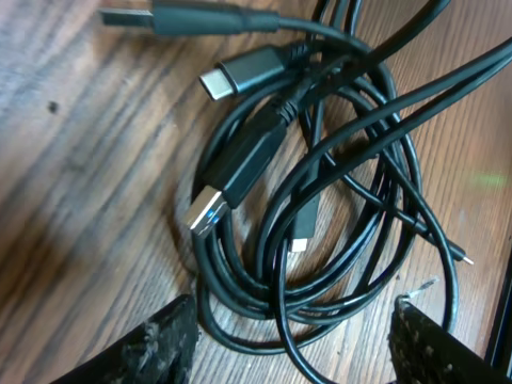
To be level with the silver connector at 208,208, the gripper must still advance 26 millimetres.
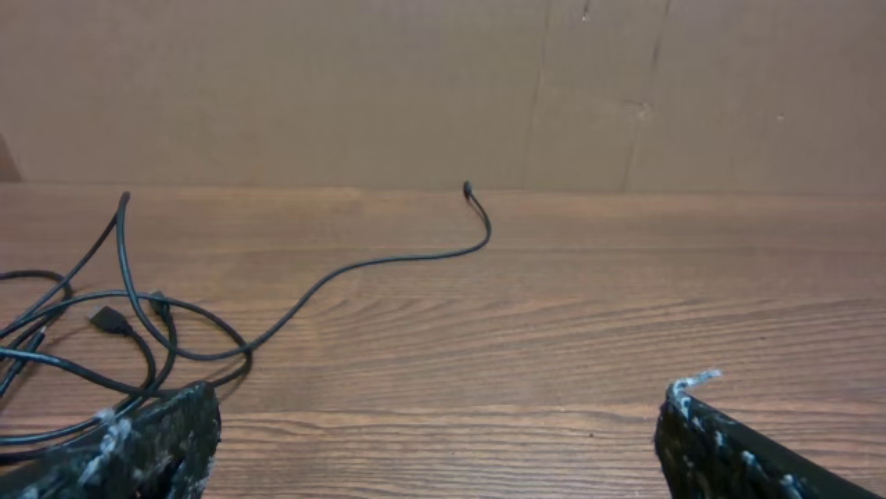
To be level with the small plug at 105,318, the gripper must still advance 224 millimetres.
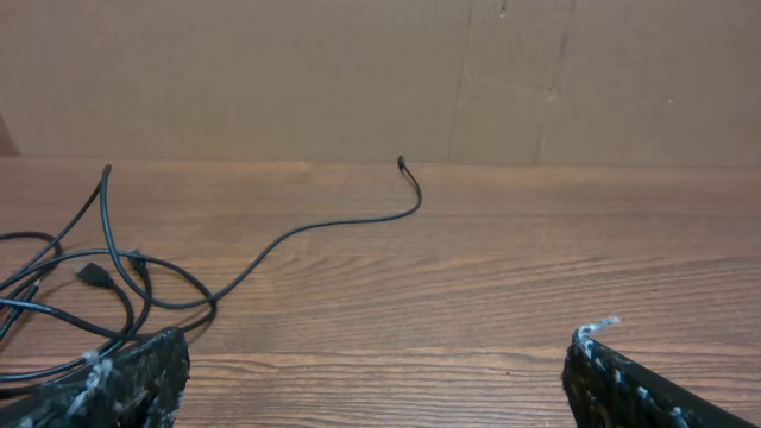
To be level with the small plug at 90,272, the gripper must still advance 223 millimetres.
